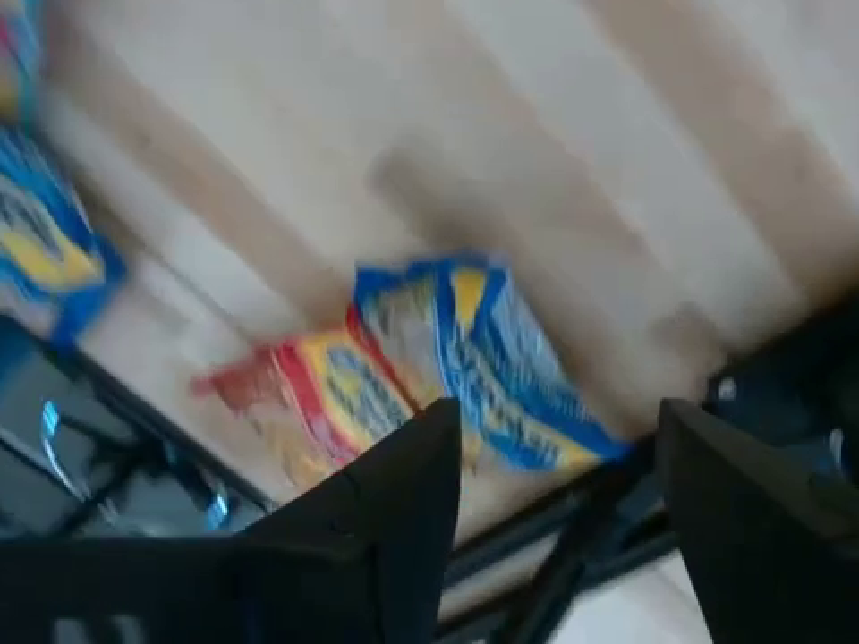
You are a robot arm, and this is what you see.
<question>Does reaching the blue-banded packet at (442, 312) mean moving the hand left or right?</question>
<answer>Left</answer>
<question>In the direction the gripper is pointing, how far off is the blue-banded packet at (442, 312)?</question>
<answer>~16.1 centimeters</answer>
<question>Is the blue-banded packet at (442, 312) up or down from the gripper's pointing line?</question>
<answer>Down</answer>
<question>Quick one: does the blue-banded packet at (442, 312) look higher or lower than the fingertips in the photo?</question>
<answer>Higher</answer>
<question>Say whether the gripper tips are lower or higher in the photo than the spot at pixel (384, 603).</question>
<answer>Higher</answer>
